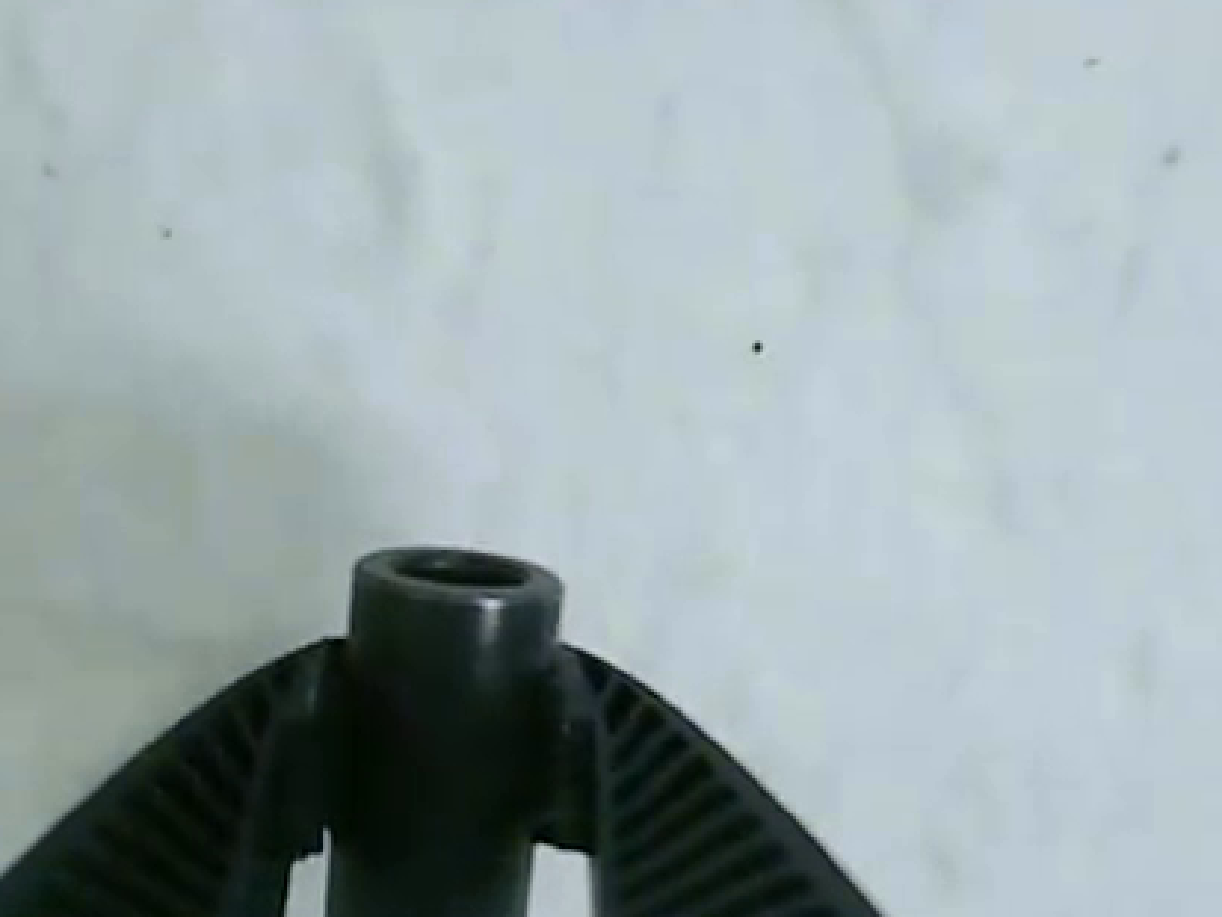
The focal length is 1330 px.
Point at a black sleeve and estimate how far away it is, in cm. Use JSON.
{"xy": [451, 767], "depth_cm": 11.9}
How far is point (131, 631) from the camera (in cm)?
15.0
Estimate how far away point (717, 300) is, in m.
0.15
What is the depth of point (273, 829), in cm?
11.0
